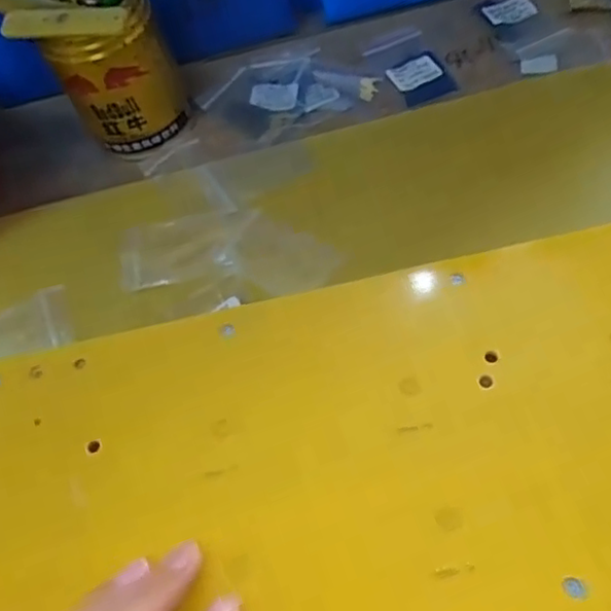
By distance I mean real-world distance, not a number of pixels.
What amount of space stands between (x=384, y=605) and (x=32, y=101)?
16.07 inches

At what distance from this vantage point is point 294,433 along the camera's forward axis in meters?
0.24

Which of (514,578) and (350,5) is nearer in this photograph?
(514,578)

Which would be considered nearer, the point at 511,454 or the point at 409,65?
the point at 511,454

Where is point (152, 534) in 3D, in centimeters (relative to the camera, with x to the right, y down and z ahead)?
(-5.1, 7.6, 22.8)

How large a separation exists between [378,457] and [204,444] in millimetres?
63

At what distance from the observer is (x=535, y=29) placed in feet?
1.31

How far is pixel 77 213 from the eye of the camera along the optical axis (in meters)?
0.38

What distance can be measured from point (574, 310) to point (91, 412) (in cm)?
18.9

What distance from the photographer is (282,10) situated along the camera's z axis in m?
0.42

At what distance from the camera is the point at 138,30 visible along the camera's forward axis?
0.35 metres

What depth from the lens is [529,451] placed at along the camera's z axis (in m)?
0.22

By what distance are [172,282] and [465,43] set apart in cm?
23.4

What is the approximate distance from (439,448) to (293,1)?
0.31m

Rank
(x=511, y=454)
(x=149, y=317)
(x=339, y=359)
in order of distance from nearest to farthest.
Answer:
(x=511, y=454) < (x=339, y=359) < (x=149, y=317)

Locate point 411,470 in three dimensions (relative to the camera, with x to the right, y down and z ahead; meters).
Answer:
(0.037, 0.056, 0.228)

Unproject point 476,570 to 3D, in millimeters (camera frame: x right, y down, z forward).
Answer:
(53, 82, 207)

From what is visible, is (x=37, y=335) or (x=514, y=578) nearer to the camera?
(x=514, y=578)

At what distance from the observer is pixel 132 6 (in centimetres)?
34.4

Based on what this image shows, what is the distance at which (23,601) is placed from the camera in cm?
22.2

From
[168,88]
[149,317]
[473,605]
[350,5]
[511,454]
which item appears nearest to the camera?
[473,605]

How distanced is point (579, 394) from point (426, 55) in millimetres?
253

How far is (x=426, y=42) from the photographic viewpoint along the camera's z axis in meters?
0.41
